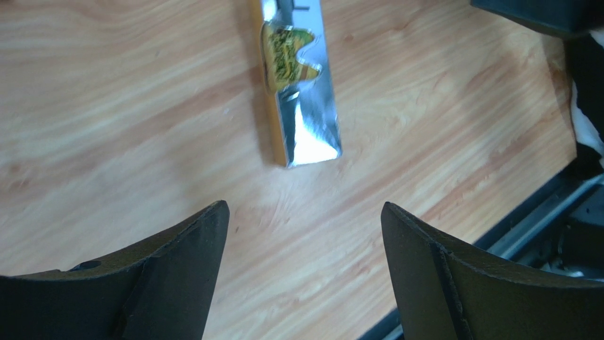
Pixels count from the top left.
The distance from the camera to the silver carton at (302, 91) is 226 mm.
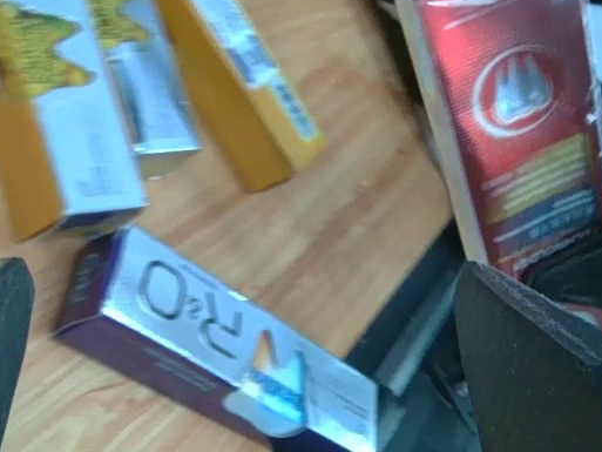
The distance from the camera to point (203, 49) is 437 mm.
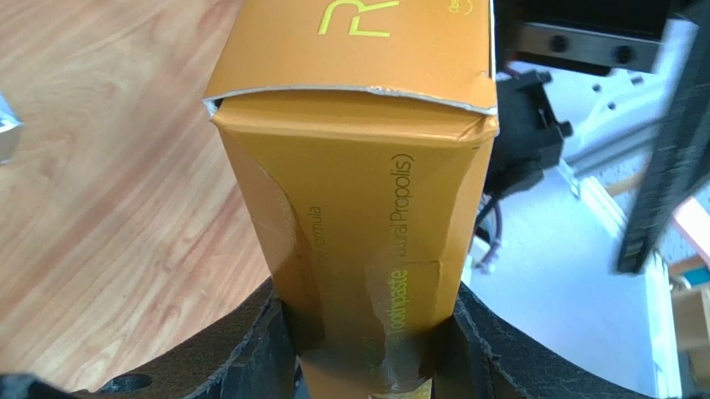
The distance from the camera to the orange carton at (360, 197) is 79 mm.
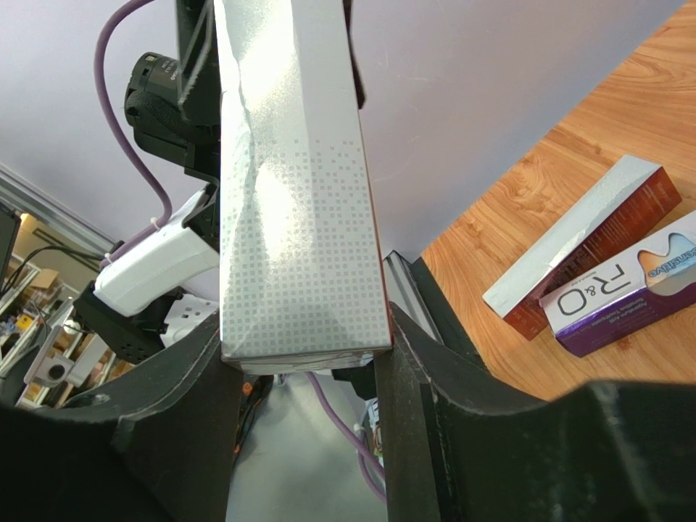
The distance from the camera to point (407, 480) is 93 mm.
